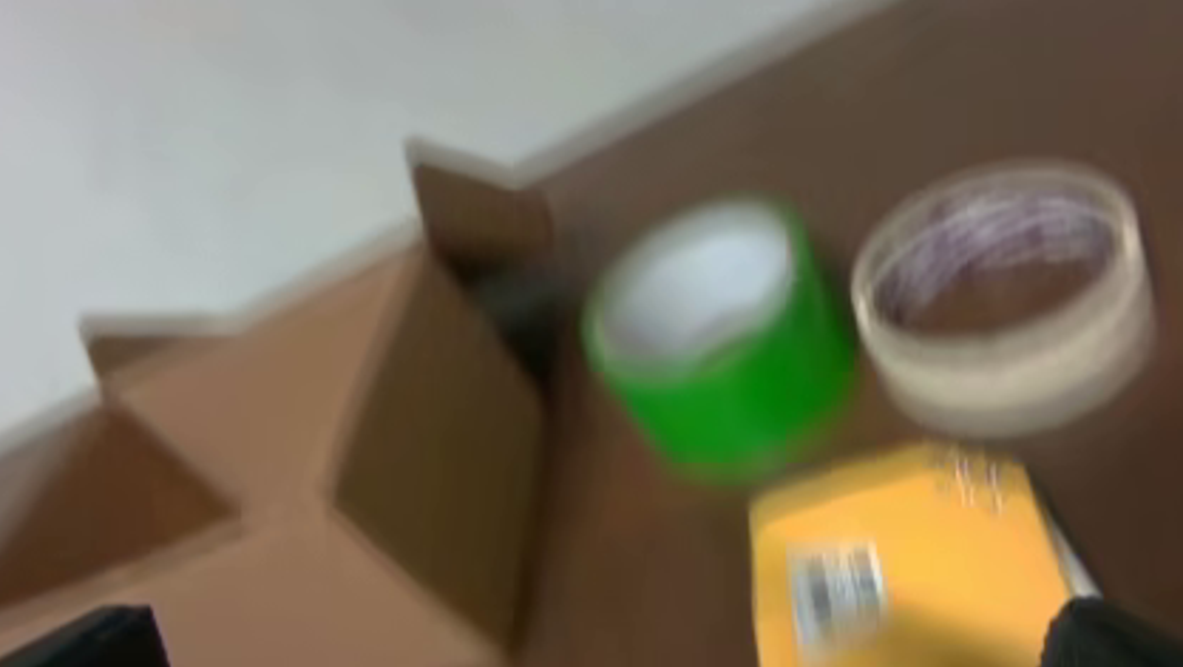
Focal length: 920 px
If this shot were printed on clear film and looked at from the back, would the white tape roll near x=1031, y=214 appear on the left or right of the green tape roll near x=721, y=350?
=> Left
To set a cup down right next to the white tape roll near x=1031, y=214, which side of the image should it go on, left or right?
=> Right
